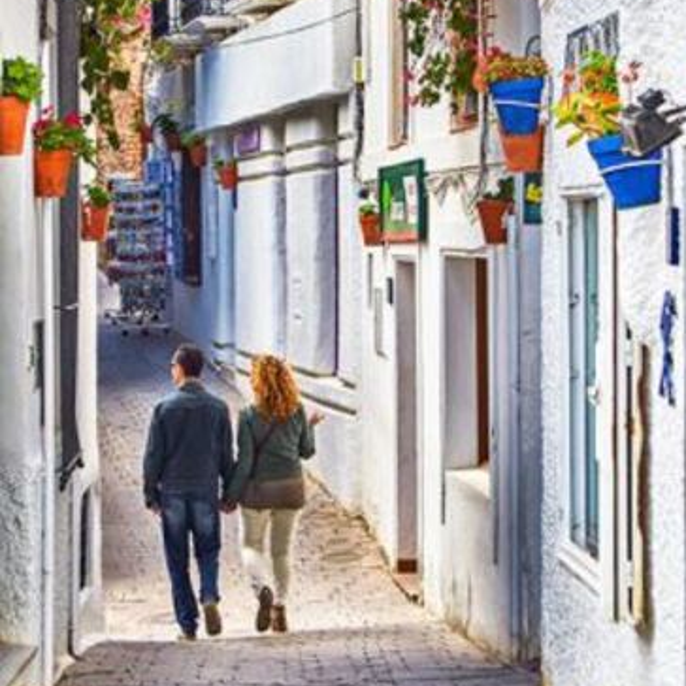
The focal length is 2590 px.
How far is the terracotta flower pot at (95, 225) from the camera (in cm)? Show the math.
Edge pixels: (95, 205), (95, 243)
Real span: about 21.3 cm
Span in pixels = 243 - 205 = 38 px
Distance from the camera = focal length * real span / span in pixels = 2590 * 21.3 / 38 = 1451.8 cm
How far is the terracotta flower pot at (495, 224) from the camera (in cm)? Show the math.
Edge pixels: (489, 197), (500, 245)
Real span: about 27.1 cm
Span in pixels = sqrt((500 - 489)^2 + (245 - 197)^2) = 49 px
Distance from the camera = focal length * real span / span in pixels = 2590 * 27.1 / 49 = 1432.4 cm
